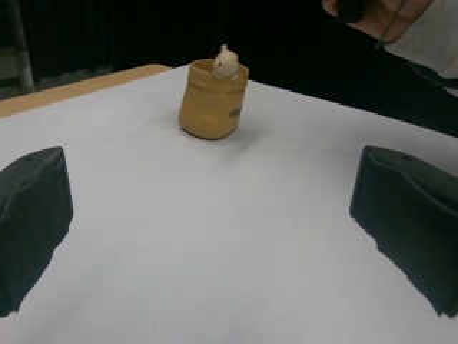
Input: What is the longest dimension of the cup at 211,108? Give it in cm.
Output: 10 cm
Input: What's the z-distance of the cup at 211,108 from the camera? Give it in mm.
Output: 356 mm
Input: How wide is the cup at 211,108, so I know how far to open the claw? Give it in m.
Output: 0.07 m
